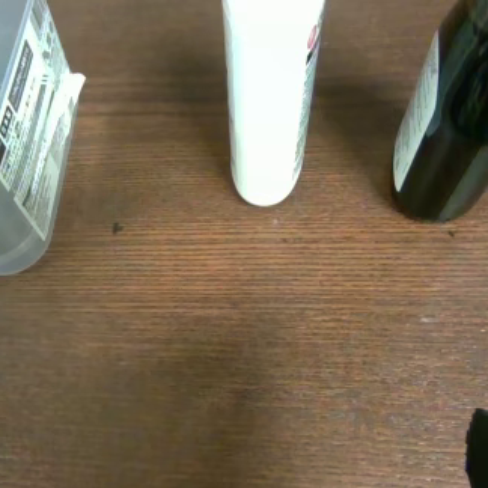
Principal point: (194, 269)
Prompt: Could you estimate the x, y, z coordinates of the white bottle relative to the camera? I'd like them in cm, and the axes are x right, y down, z forward.
Response: (2.2, -6.6, 13.2)

